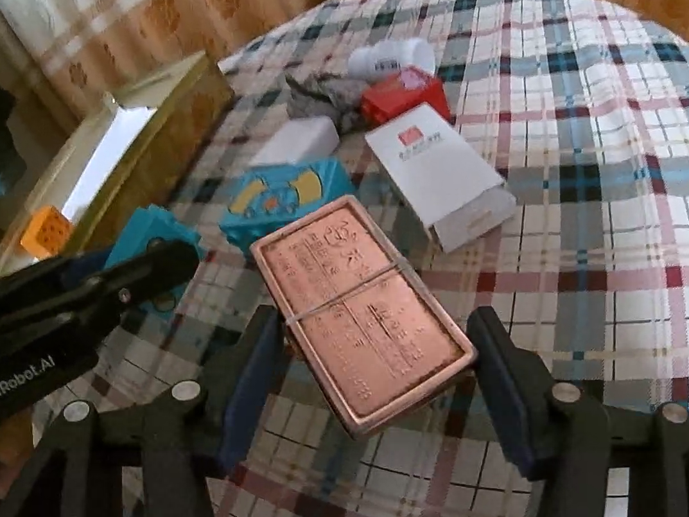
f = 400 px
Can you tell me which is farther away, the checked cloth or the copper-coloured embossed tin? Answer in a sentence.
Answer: Out of the checked cloth and the copper-coloured embossed tin, the one further from the camera is the checked cloth.
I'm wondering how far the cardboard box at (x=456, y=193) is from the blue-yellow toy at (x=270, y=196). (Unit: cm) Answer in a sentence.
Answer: Going straight from the blue-yellow toy at (x=270, y=196) to the cardboard box at (x=456, y=193) covers 9.3 centimeters.
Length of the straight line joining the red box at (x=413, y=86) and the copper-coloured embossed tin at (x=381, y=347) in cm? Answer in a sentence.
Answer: The segment joining the red box at (x=413, y=86) and the copper-coloured embossed tin at (x=381, y=347) has a length of 15.8 centimeters.
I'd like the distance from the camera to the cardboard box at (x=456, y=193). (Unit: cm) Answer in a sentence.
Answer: The cardboard box at (x=456, y=193) lies at roughly 16.3 centimeters from the camera.
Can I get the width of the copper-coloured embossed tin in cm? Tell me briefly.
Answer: Width-wise, the copper-coloured embossed tin comes in at 4.1 centimeters.
